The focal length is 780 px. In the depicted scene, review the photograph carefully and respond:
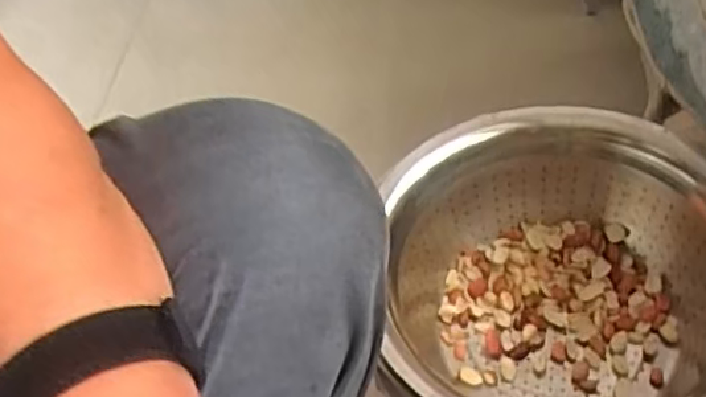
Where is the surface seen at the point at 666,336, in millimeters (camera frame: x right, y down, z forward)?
(217, 95, 514)

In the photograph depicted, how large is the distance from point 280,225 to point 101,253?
6.8 cm

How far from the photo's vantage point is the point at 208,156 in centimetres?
31.8

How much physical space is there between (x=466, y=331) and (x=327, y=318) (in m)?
0.237

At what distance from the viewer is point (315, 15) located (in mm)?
1379

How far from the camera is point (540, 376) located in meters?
0.512

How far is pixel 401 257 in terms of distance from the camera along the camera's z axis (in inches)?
21.86

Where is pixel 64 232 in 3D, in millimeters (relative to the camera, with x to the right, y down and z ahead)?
(-95, 12, 272)

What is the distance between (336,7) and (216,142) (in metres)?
1.071

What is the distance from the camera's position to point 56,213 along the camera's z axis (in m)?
0.273

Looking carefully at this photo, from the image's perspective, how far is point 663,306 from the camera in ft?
1.725

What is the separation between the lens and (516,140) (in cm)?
56.3

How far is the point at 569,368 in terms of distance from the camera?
511 mm

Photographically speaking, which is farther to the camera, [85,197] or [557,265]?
[557,265]

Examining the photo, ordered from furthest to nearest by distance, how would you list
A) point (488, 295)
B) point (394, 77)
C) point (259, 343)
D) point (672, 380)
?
point (394, 77) → point (488, 295) → point (672, 380) → point (259, 343)

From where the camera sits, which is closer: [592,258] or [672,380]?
[672,380]

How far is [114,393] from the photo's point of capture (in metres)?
0.244

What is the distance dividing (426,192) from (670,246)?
0.593ft

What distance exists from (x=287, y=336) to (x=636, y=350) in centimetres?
29.6

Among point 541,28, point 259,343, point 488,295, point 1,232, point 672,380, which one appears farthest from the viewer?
point 541,28

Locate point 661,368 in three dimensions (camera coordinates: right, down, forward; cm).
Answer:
(20.9, 11.5, 50.2)

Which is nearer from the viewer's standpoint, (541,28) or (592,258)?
(592,258)

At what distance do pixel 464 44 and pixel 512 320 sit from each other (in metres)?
0.790
